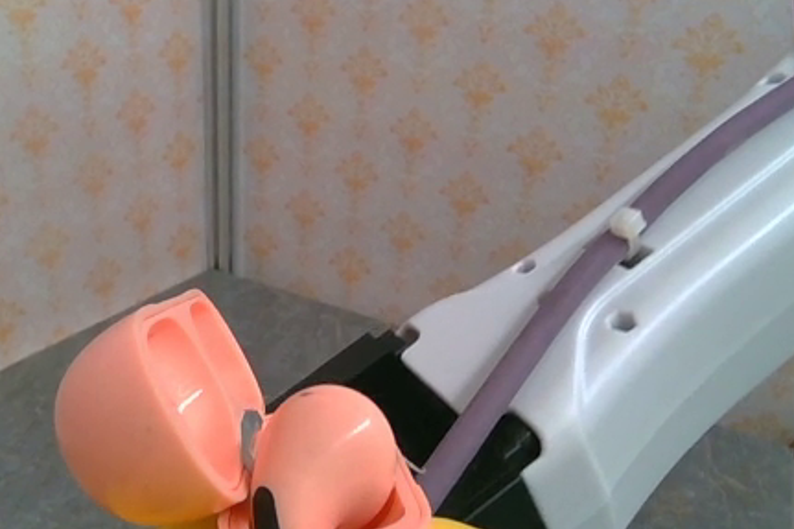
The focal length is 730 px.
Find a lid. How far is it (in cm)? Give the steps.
Location: (157, 395)
Edge pixels: (113, 324), (208, 515)
Span in pixels = sqrt((208 - 113)^2 + (515 - 324)^2) = 213 px
True span ≈ 2.0 cm
Depth = focal length * true span / span in pixels = 730 * 2.0 / 213 = 6.9 cm
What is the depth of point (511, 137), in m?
0.779
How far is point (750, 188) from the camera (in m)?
0.173
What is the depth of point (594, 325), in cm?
16.4
